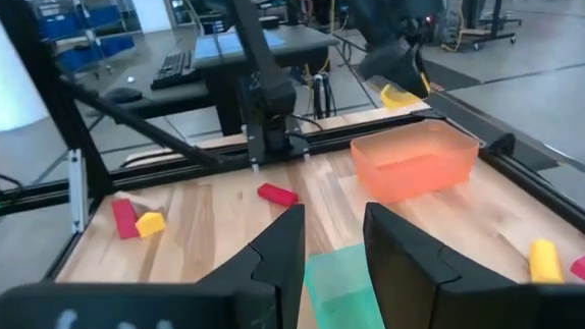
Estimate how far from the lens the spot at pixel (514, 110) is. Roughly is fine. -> Around 288 cm.
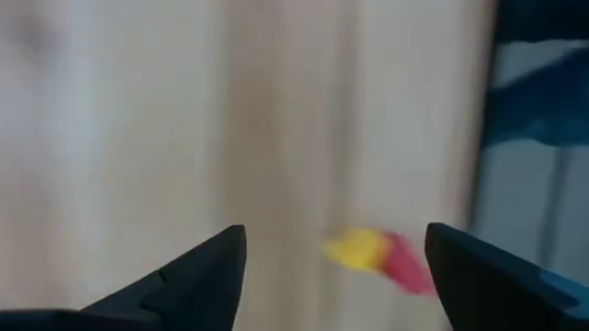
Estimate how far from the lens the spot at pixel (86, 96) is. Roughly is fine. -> Around 21 cm.
